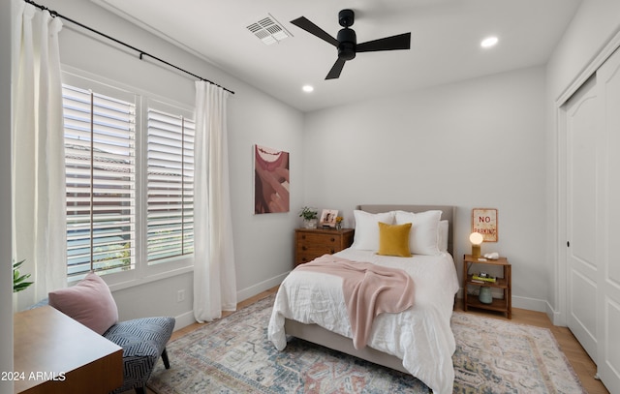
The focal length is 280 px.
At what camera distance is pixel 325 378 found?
6.49 ft

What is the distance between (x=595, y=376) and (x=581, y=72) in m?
2.29

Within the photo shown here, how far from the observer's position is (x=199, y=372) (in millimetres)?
2051

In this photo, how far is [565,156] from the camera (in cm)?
267

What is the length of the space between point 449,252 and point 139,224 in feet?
11.4

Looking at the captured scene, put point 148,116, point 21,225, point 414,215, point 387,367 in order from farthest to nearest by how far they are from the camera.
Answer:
point 414,215, point 148,116, point 387,367, point 21,225

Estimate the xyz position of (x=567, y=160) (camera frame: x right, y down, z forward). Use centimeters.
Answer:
(247, -35, 264)

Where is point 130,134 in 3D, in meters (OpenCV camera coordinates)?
(-1.58, -0.55, 2.41)

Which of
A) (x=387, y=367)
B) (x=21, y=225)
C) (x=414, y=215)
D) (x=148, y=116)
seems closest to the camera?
(x=21, y=225)

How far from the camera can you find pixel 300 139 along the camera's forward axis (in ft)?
15.5

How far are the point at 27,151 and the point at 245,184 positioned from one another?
6.99 feet

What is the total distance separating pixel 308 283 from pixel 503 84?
3300 millimetres

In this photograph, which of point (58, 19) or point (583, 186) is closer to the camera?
point (58, 19)

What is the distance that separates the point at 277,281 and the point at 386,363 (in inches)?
97.2

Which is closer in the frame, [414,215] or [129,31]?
[129,31]

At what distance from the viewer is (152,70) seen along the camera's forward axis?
259 centimetres

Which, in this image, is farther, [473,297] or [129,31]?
[473,297]

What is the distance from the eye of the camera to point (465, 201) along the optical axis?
3.53 m

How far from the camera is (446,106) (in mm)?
3658

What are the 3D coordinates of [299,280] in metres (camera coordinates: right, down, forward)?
(-0.09, 0.70, 2.32)

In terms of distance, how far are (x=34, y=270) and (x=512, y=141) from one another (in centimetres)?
459

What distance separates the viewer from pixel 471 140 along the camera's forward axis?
138 inches

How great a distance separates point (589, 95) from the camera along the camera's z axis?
2.23m
